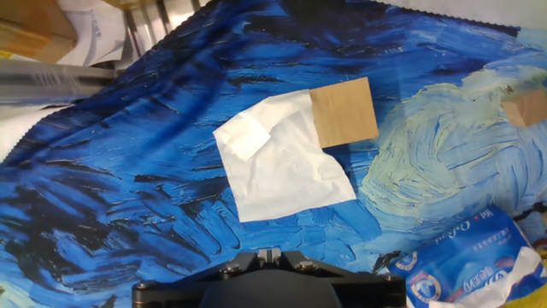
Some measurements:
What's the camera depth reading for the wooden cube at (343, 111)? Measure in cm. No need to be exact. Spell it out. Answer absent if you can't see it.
thirty-eight centimetres
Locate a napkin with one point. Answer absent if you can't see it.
(278, 162)
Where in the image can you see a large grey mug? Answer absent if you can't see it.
absent
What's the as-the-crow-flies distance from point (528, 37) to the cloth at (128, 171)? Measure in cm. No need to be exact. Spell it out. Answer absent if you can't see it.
forty-seven centimetres
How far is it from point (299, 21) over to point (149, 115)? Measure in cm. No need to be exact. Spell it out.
twenty centimetres
